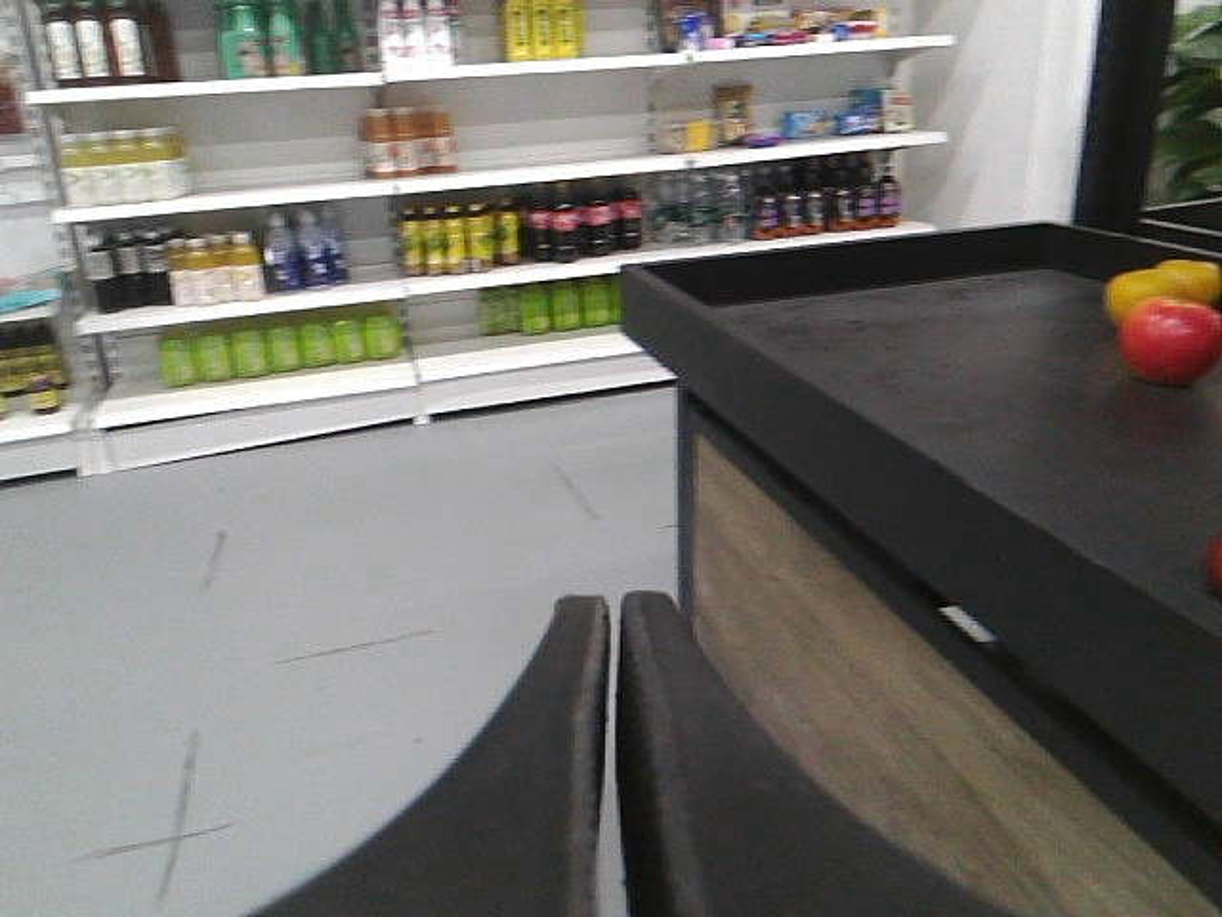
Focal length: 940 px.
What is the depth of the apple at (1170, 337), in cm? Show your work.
Actual size ≈ 8.9 cm
Opposite edges: (1170, 297), (1170, 384)
Size in the image = 384 − 297 = 87 px
Distance = focal length × actual size ÷ size in the image = 940 × 8.9 ÷ 87 = 96.2 cm
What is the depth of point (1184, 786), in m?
0.50
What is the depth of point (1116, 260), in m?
1.38
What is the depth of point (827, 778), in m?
1.06
